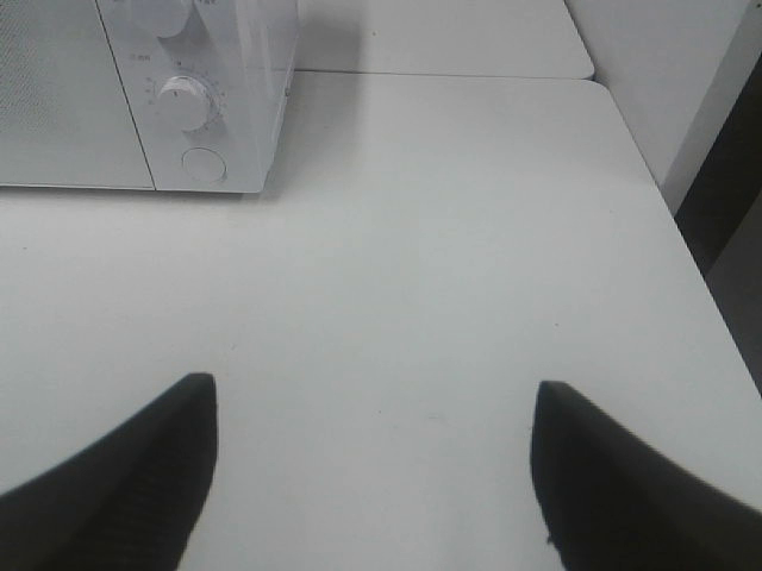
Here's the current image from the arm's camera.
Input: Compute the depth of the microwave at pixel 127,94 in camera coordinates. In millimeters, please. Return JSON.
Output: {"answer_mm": 428}
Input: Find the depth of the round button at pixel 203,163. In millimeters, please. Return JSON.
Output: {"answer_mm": 474}
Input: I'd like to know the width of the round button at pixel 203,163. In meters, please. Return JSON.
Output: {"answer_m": 0.034}
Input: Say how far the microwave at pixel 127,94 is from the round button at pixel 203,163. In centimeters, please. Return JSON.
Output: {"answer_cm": 7.3}
